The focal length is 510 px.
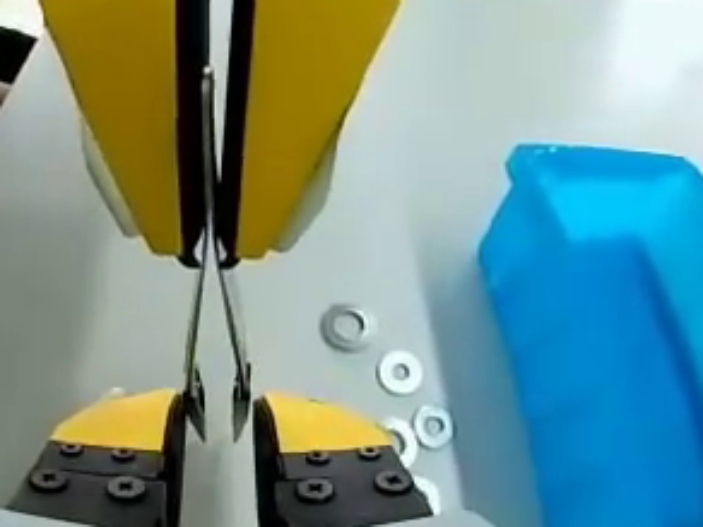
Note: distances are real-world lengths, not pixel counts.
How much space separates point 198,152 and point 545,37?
40.4 cm

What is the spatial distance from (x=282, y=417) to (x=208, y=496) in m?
0.056

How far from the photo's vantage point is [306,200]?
6.2 centimetres

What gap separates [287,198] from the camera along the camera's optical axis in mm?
59

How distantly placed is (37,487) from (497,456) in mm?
144

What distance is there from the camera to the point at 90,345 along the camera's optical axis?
0.152 m

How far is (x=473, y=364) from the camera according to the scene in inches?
7.22

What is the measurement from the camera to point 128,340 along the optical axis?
0.515 feet

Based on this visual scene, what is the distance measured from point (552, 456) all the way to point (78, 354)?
0.525ft

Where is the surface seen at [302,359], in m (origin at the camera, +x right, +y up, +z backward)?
(-0.016, -0.033, -0.170)

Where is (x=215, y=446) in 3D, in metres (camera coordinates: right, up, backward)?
(-0.038, -0.057, -0.145)

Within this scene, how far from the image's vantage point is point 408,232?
0.214 m

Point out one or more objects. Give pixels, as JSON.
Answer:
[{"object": "thin metal tweezers", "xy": [196, 330]}]

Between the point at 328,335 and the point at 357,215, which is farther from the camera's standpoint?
the point at 357,215

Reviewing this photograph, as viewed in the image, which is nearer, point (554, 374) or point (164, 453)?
point (164, 453)

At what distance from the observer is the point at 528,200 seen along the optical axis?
0.170m

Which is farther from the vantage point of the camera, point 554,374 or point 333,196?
point 333,196

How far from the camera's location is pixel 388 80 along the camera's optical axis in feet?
0.923
